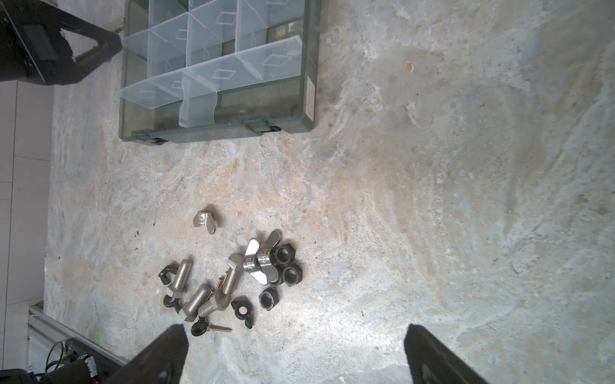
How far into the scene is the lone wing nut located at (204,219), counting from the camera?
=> Roughly 29.6 cm
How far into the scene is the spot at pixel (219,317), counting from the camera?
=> Roughly 29.4 cm
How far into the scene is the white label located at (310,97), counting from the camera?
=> Roughly 23.6 cm
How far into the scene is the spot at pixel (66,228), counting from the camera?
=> Roughly 47.3 cm
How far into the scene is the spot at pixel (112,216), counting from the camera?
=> Roughly 40.6 cm
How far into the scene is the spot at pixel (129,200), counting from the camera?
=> Roughly 38.8 cm
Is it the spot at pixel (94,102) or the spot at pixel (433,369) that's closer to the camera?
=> The spot at pixel (433,369)
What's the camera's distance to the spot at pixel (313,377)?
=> Roughly 23.9 cm
